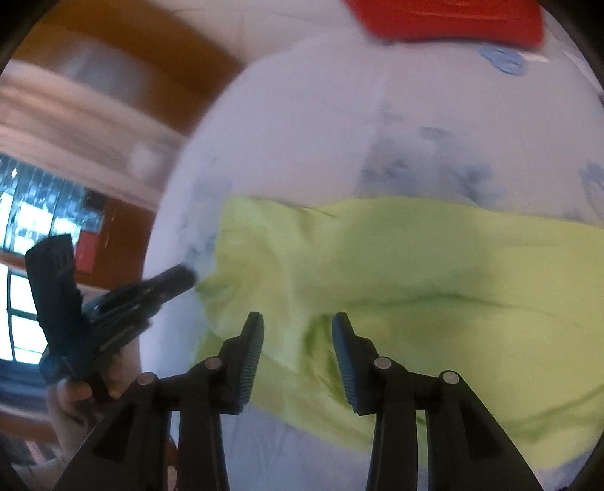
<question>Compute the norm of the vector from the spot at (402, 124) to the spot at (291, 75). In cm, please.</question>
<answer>23.0 centimetres</answer>
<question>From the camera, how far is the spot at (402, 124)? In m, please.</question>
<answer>0.172 metres</answer>
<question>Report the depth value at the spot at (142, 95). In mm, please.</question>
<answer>498 millimetres</answer>
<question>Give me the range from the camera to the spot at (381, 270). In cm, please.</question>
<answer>15.1 centimetres</answer>
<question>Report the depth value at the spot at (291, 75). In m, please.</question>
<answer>0.289 metres</answer>
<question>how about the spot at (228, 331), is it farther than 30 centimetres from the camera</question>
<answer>No</answer>
